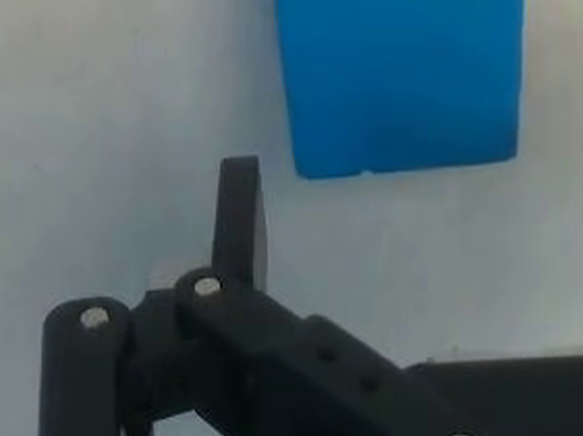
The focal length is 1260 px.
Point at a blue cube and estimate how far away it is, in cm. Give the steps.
Location: (399, 13)
Opposite edges: (276, 28), (523, 5)
Apparent span = √((523 - 276)² + (28 - 5)²) = 248 px
Actual span ≈ 5.0 cm
Distance = focal length · actual span / apparent span = 1260 · 5.0 / 248 = 25.4 cm
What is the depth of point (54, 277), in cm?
35.6
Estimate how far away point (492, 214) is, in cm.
34.8
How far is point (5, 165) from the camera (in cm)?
33.1
